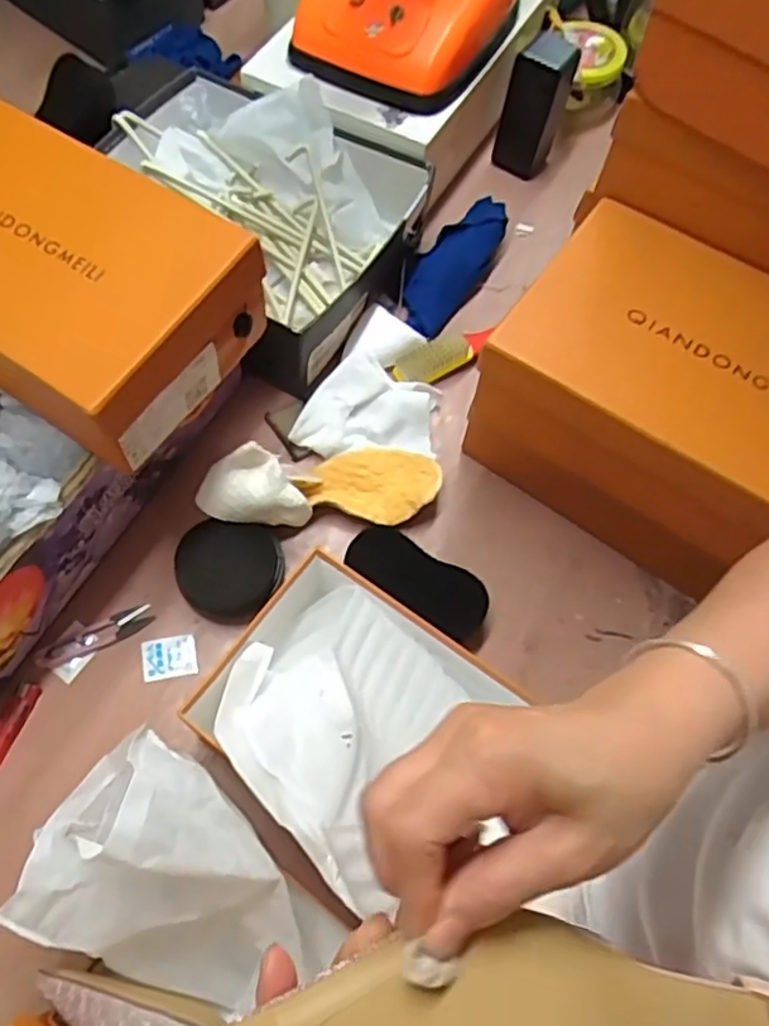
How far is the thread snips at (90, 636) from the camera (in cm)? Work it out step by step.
Endpoints: (39, 663), (154, 613)
Actual size: about 11.0 cm
Apparent size = sqrt((154 - 39)^2 + (663 - 613)^2) = 125 px
Focal length: about 710 px
Distance from the camera = focal length * actual size / apparent size = 710 * 11.0 / 125 = 62.5 cm
